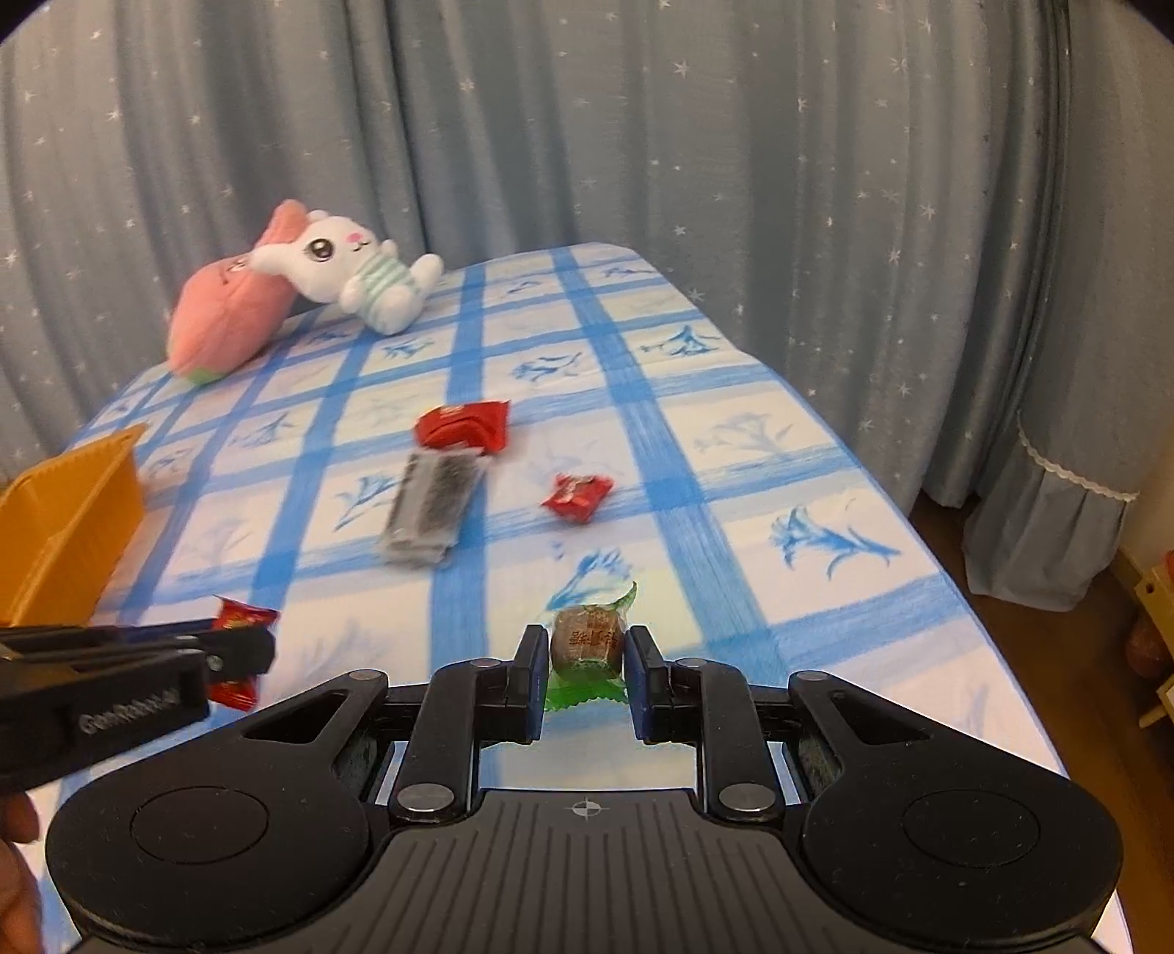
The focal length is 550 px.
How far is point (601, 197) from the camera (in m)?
0.72
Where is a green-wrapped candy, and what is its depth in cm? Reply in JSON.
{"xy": [587, 642], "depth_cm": 13.4}
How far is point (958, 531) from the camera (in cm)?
118.3
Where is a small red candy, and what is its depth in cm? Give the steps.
Pixel: (577, 497)
Edges: (564, 520), (588, 474)
Size in the image = sqrt((588 - 564)^2 + (520 - 474)^2) = 52 px
Actual size ≈ 2.7 cm
Distance = focal length * actual size / size in the image = 550 * 2.7 / 52 = 28.6 cm
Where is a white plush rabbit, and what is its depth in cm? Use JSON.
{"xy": [352, 271], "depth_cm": 46.9}
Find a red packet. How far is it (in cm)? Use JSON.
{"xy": [462, 425], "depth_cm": 32.4}
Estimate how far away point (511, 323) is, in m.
0.49
